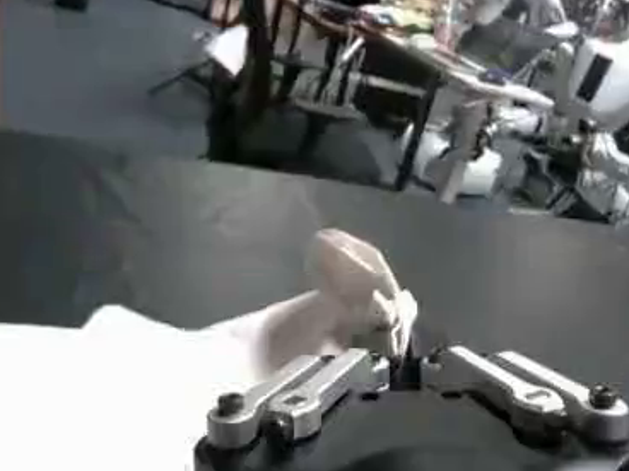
The real-world distance between point x=108, y=323 and point x=72, y=316 is approximately 2.7 cm.
Point x=108, y=323 sits 34.4 cm from the camera.
Seen from the camera, of point x=72, y=316 and point x=267, y=63 the further one is point x=267, y=63.
The depth of point x=525, y=77 is 179.6 cm.
Ranking point x=70, y=314 and point x=98, y=104 by depth, the farther comes out as point x=98, y=104.
Between point x=525, y=77 and point x=70, y=314, the distance is 176.8 cm.
The 3D distance between point x=267, y=63 and point x=98, y=104 comes to 171.5 cm.
The camera is separated from point x=16, y=202 by 44.9 cm.
